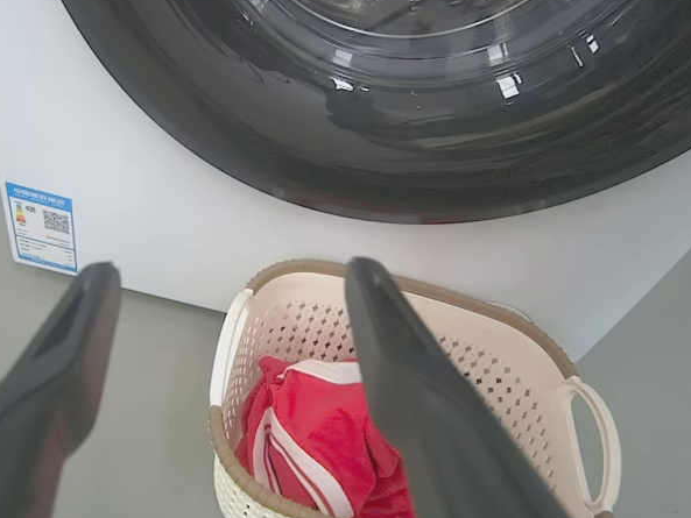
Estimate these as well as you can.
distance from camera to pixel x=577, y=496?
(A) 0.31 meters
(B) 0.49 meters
B
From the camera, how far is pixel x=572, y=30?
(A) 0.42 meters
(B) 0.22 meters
A
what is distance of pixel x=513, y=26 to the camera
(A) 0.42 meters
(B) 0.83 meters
A
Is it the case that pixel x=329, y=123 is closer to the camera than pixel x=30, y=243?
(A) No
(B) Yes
B
